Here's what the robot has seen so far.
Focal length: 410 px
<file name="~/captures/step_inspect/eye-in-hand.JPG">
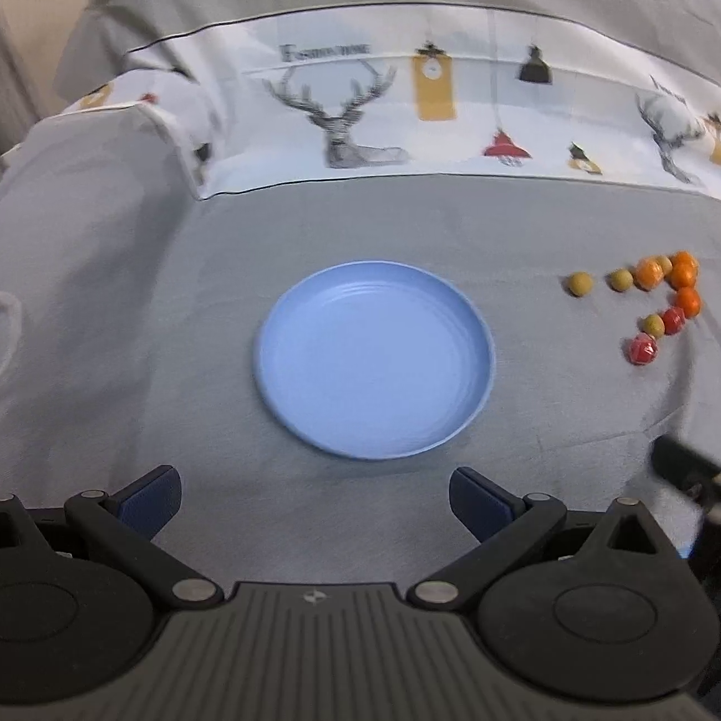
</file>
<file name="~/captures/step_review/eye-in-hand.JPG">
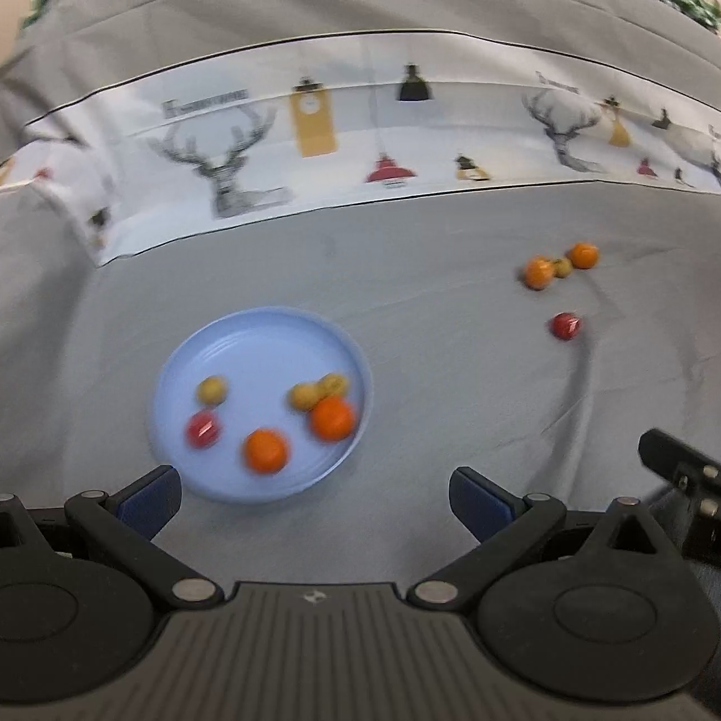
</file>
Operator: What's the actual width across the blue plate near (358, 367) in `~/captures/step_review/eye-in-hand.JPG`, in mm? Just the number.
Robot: 201
